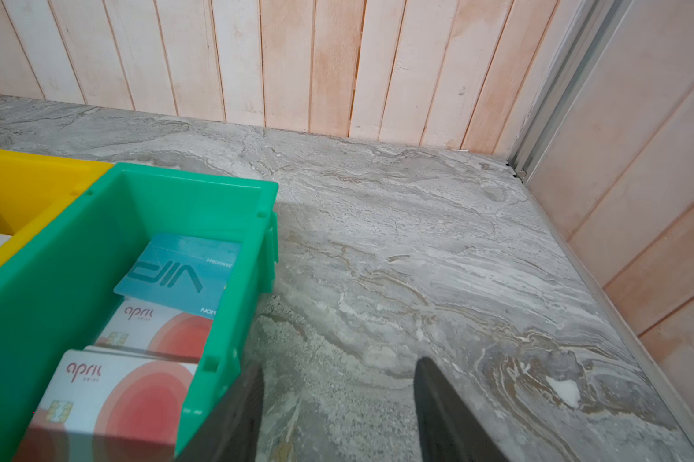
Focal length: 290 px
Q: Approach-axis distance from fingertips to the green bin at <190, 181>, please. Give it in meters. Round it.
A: 0.14 m.
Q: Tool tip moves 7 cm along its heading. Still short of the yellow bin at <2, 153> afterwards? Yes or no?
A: Yes.
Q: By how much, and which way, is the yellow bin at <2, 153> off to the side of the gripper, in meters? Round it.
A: Left 0.24 m.
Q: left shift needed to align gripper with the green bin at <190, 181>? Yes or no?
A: Yes.
